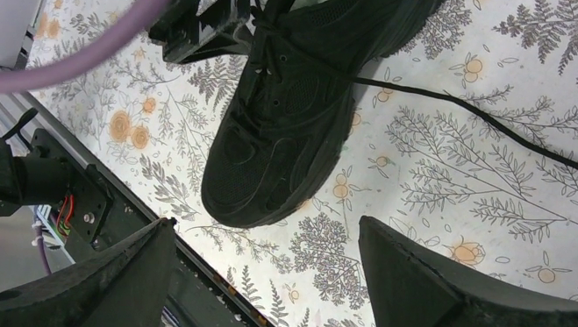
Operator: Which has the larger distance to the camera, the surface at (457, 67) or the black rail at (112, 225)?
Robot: Probably the black rail at (112, 225).
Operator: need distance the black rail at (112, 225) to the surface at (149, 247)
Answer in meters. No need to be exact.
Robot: Just about 0.39 m.
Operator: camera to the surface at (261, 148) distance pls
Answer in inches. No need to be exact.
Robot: About 11 in.
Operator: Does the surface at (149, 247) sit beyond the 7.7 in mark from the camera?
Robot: no
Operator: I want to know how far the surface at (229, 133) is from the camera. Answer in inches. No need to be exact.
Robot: The surface at (229, 133) sits about 11 in away.
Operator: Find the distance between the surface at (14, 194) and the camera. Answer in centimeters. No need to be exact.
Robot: The depth is 41 cm.
